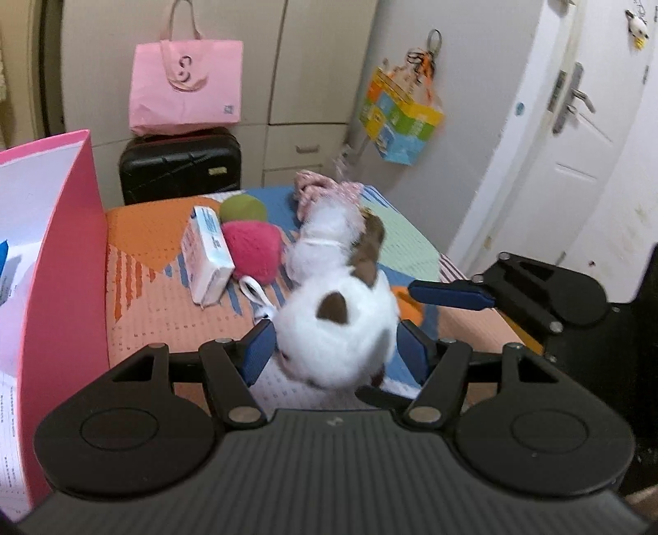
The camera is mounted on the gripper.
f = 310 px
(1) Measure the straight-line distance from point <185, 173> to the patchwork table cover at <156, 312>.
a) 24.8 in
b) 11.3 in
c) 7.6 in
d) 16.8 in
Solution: a
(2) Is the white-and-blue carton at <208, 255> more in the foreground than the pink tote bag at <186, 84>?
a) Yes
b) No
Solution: a
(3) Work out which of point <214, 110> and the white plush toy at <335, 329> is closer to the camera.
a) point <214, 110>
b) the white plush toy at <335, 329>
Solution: b
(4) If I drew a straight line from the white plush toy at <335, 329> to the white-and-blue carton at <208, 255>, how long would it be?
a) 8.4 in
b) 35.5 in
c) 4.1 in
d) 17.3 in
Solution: c
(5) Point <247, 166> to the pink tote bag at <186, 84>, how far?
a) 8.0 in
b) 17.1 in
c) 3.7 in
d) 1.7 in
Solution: b
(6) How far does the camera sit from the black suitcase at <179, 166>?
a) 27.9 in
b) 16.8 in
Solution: a
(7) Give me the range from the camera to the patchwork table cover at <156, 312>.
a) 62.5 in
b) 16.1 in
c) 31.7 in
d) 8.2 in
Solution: d
